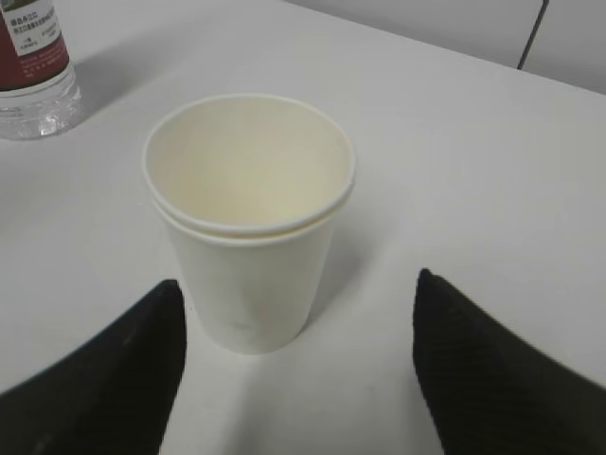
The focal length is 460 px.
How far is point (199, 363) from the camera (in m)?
0.184
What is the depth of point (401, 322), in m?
0.204
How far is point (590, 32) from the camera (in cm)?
40.1
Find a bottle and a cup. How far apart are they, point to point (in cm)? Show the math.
Bottle: pixel (41, 100), depth ≈ 27.8 cm
Cup: pixel (247, 241), depth ≈ 13.2 cm
Offset in the image plane ≈ 15.8 cm
Depth offset = 27.8 − 13.2 = 14.6 cm
Straight-line distance = √(offset in the image plane² + depth offset²) = √(15.8² + 14.6²) = 21.5 cm
